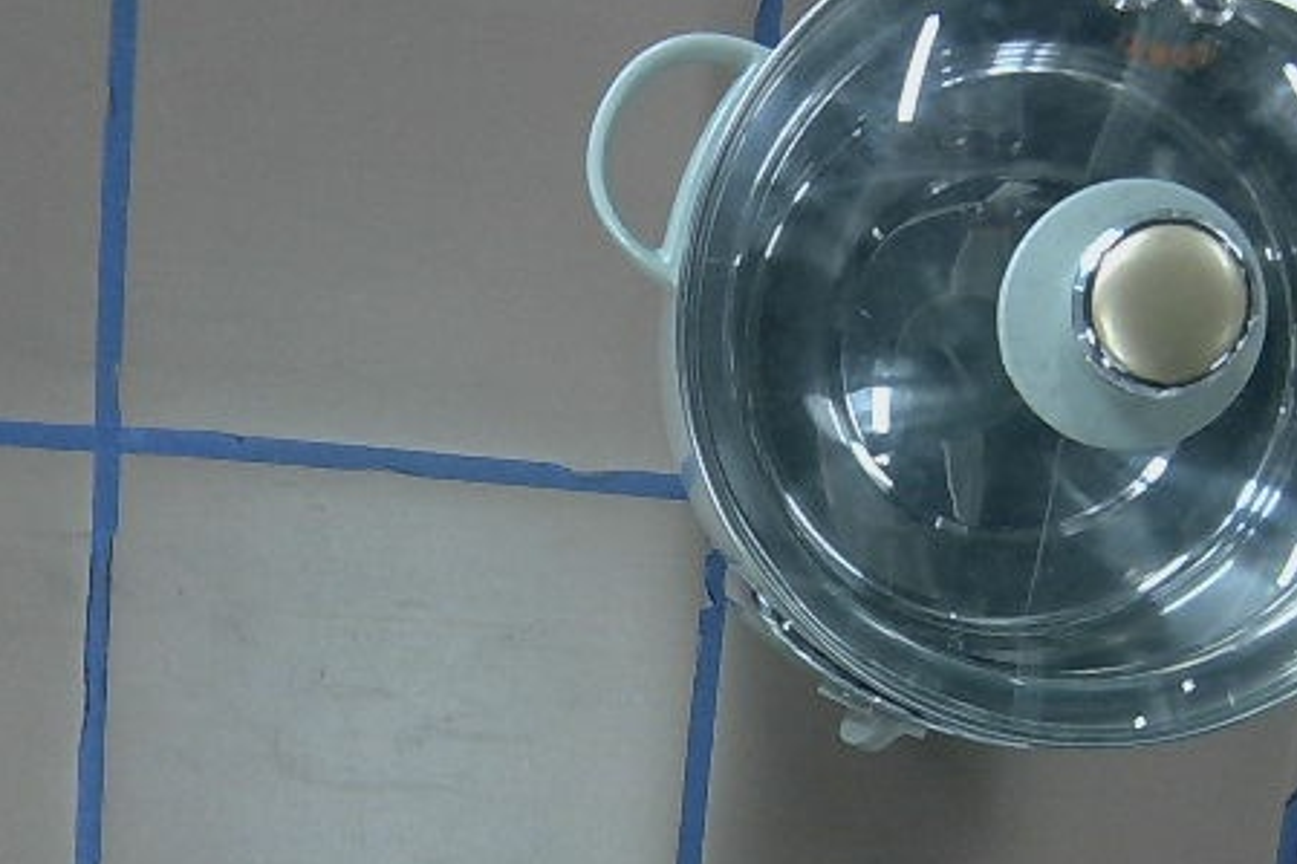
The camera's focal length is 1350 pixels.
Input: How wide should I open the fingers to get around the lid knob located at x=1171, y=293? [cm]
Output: 3.8
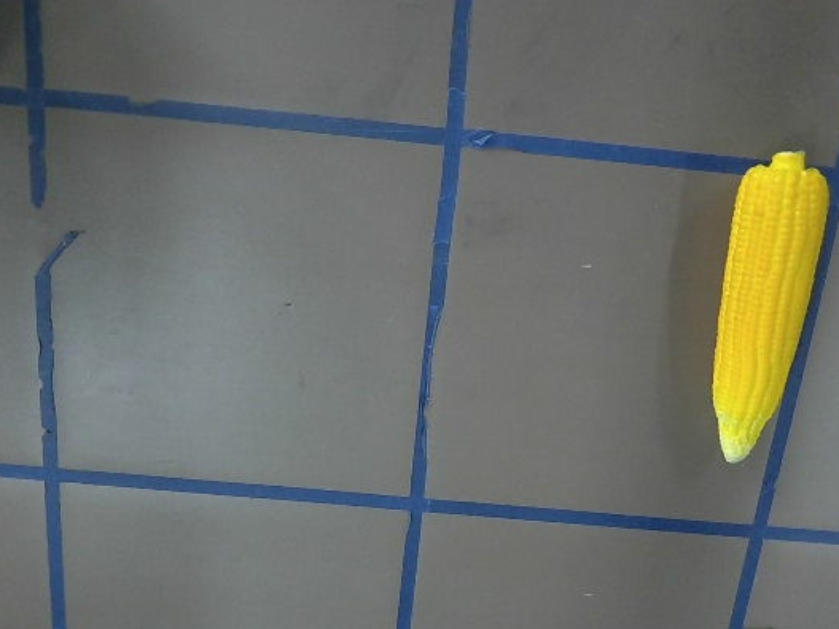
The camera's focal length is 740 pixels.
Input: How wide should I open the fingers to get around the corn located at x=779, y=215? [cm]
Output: 4.6
